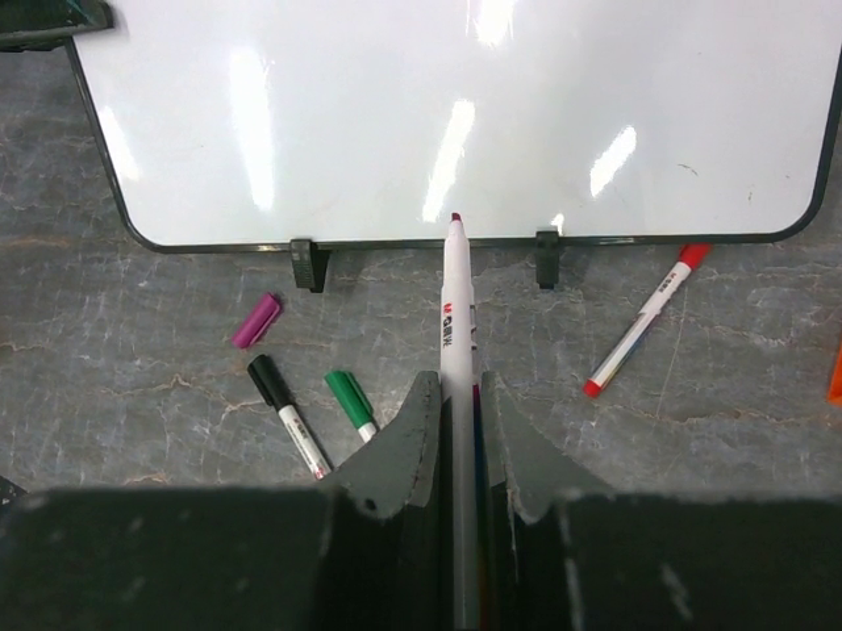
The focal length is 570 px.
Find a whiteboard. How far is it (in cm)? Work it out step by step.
Pixel: (328, 121)
Edge pixels: (95, 124), (836, 124)
Apparent span = 836 - 95 = 741 px
Real span ≈ 40.4 cm
Depth = focal length · real span / apparent span = 570 · 40.4 / 741 = 31.1 cm
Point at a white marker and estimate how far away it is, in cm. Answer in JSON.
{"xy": [455, 316], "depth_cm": 16.0}
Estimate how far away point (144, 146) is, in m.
0.332
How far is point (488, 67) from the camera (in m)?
0.284
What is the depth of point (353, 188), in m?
0.319
